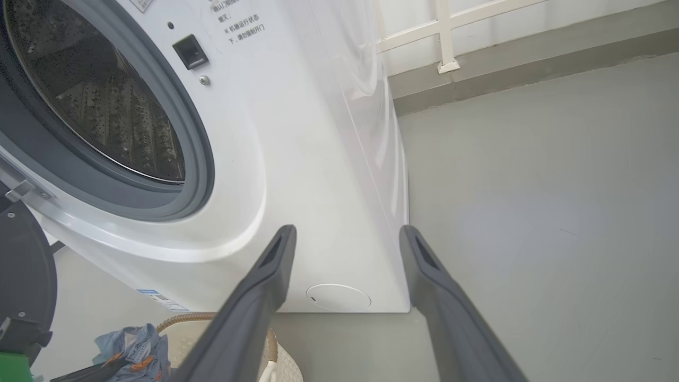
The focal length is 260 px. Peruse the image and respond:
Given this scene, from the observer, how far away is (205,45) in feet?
0.624

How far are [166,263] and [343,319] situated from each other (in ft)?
1.021

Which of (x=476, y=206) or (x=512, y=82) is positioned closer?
(x=476, y=206)

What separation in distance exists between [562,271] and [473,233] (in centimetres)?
14.2

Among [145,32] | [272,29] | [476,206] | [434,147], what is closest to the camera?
[272,29]

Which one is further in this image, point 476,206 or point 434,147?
point 434,147

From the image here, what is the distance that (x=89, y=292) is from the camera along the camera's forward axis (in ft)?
2.693

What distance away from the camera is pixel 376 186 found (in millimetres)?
298

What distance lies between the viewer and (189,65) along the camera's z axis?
0.662 ft

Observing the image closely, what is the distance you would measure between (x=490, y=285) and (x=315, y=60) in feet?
1.386

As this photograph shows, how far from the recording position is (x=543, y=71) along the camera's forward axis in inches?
28.51

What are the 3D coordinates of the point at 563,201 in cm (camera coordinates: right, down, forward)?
(41.1, 2.1, 46.2)

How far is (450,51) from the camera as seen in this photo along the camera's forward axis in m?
0.822

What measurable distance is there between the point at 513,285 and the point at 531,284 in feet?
0.079

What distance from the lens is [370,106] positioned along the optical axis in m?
0.328

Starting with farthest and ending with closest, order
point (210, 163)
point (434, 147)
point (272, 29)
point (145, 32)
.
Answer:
1. point (434, 147)
2. point (210, 163)
3. point (145, 32)
4. point (272, 29)

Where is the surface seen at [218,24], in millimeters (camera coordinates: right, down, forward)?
(-77, -107, 163)

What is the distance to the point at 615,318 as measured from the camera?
0.317m

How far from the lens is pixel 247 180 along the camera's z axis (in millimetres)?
278

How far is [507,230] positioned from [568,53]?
60.3 cm

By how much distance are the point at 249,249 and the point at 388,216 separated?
188mm

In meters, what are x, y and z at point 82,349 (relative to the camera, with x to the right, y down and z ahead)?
(-0.678, 0.421, 0.641)

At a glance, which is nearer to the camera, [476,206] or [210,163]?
[210,163]
